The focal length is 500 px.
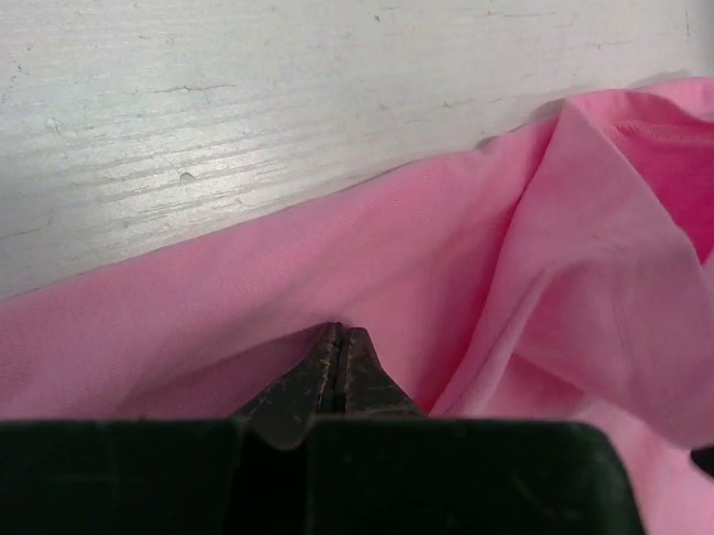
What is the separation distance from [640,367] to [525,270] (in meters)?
0.05

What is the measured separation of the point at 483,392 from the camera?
6.31 inches

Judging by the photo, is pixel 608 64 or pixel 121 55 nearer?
pixel 121 55

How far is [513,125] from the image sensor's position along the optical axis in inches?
7.53

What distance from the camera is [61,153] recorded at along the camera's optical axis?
4.48 inches

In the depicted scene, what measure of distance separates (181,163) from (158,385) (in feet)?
0.18

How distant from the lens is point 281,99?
0.463 ft

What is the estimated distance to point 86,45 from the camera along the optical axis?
116mm

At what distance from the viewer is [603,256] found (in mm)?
159

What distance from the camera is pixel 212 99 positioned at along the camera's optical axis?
5.17 inches

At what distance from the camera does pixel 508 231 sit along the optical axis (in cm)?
18.4

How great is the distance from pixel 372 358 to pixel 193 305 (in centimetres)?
4.7

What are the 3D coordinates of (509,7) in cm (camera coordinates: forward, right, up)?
(18.7, 5.7, 9.7)

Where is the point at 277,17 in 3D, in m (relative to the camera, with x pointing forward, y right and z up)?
(0.140, -0.022, 0.069)

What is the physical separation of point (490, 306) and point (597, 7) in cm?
14.4

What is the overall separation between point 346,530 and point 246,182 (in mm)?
117

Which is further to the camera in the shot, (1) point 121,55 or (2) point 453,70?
(2) point 453,70

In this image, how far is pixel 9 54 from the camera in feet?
0.35

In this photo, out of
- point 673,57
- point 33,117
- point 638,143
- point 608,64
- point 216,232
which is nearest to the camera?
point 33,117

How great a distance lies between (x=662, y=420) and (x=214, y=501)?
0.492 ft

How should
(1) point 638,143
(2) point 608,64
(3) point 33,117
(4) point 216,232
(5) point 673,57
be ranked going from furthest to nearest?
1. (5) point 673,57
2. (2) point 608,64
3. (1) point 638,143
4. (4) point 216,232
5. (3) point 33,117

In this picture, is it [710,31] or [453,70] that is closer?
[453,70]

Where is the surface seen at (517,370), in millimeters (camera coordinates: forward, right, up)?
(183, 59, -38)
